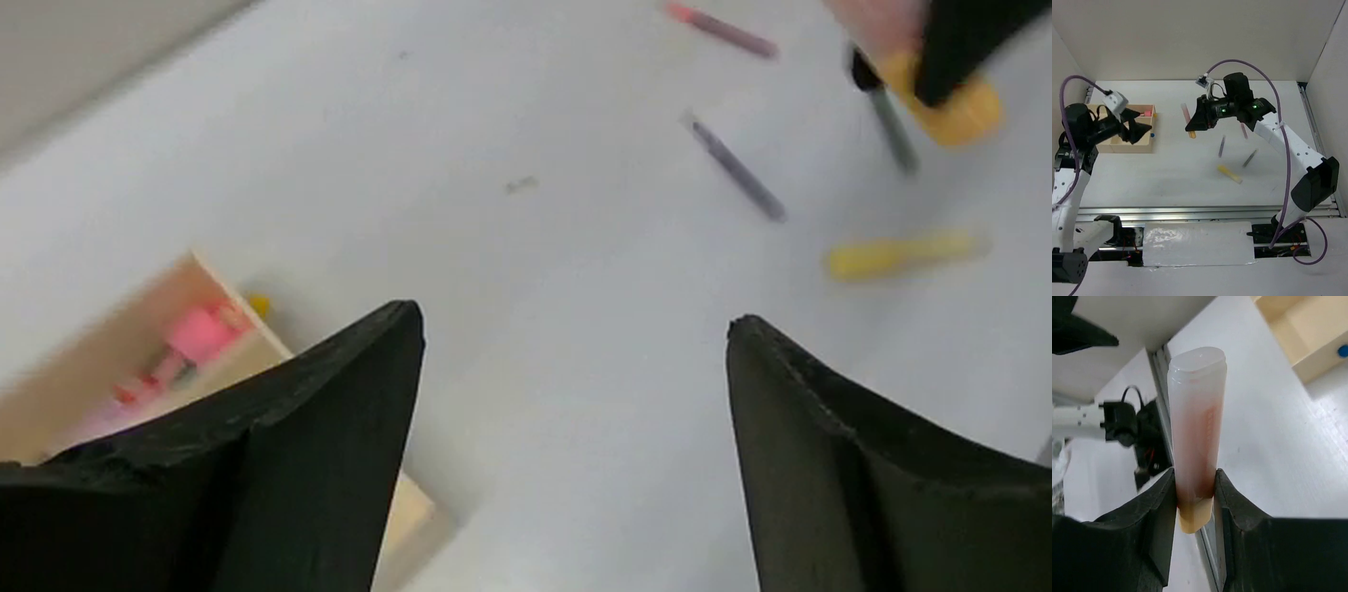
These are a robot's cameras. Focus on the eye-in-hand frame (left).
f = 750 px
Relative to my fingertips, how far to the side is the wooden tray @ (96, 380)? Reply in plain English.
29.5 cm to the left to line up with the wooden tray @ (96, 380).
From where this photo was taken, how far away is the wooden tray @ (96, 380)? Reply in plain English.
About 44.1 cm.
